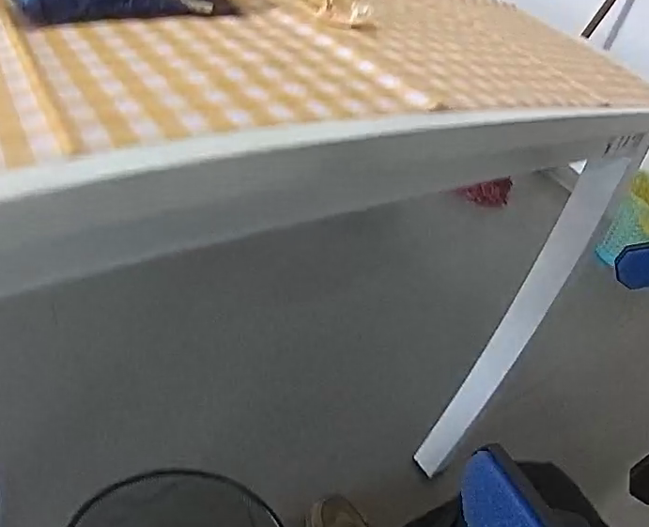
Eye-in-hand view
[INFO] proximity winner the point at (150, 271) vs the point at (170, 498): The point at (170, 498).
[INFO] nearer to lens (the point at (492, 287) / the white table leg at pixel (523, 322)): The white table leg at pixel (523, 322).
[INFO] pixel of the yellow checked table: (136, 190)
[INFO] teal basket pixel: (640, 223)
[INFO] Euclidean the point at (208, 7)–the point at (285, 395): 82.0 centimeters.
